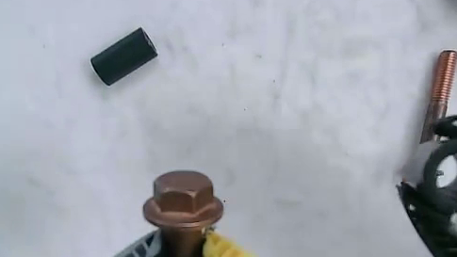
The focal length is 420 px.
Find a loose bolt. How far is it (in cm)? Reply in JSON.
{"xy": [439, 88], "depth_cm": 24.5}
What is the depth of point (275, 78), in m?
0.261
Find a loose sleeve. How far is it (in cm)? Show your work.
Pixel: (122, 56)
Edges: (97, 74), (150, 40)
Size in pixels = sqrt((150 - 97)^2 + (74 - 40)^2) = 63 px
Real size: about 3.8 cm
Distance from the camera = focal length * real size / size in pixels = 420 * 3.8 / 63 = 25.3 cm
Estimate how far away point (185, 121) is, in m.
0.268
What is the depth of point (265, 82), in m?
0.262
